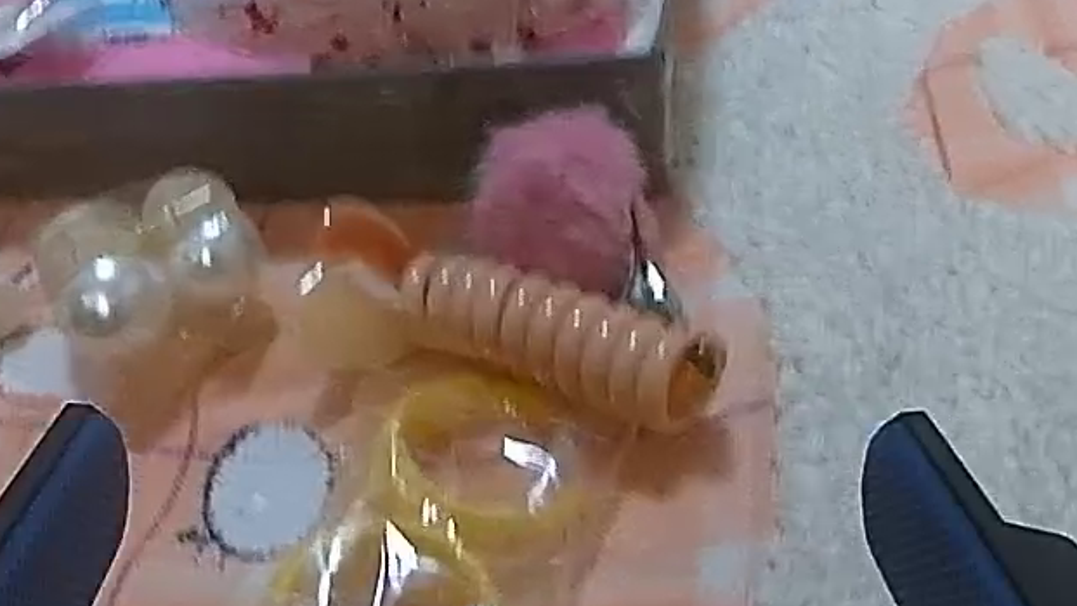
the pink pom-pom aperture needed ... 30 millimeters
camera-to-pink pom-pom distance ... 191 millimeters
